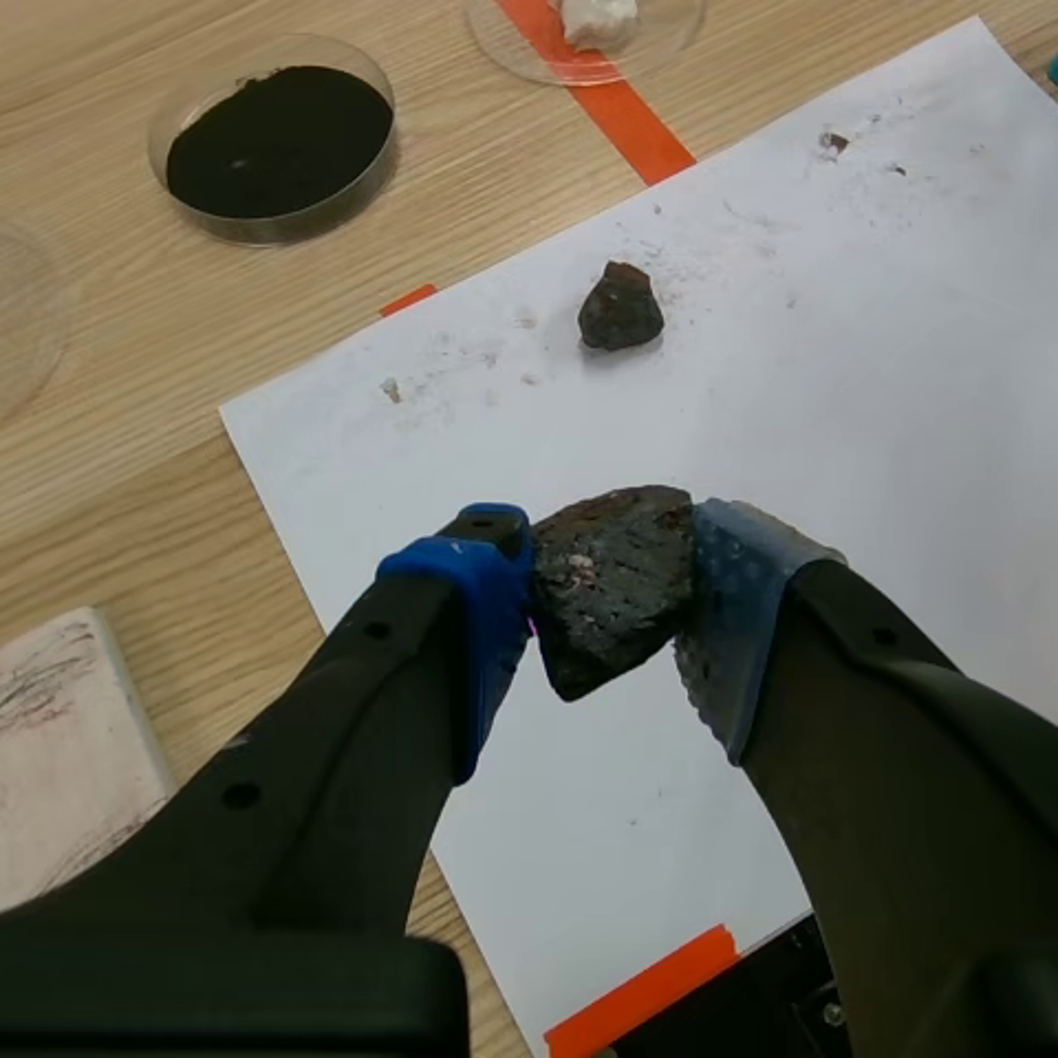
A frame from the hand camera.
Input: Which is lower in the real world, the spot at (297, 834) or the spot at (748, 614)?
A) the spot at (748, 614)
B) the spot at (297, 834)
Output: A
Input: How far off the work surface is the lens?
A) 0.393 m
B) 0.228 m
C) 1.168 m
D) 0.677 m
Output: B
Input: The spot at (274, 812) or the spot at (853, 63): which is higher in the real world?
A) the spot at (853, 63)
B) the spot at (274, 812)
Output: B
